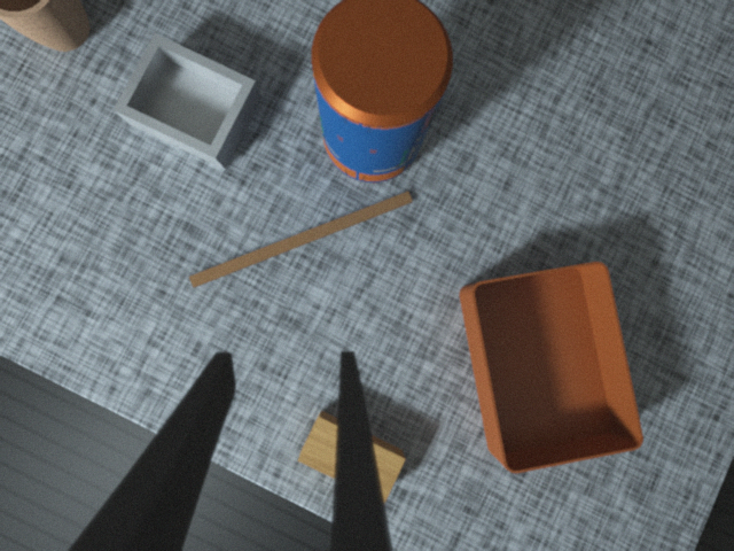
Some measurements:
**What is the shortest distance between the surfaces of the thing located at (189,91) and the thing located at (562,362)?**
approx. 19.7 centimetres

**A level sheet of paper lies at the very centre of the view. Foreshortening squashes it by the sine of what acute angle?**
approx. 85 degrees

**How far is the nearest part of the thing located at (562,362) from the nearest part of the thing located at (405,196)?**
approx. 7.4 centimetres

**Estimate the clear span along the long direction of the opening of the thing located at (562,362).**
approx. 12.4 centimetres

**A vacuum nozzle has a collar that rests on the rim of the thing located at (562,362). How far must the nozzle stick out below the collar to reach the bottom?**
approx. 3.2 centimetres

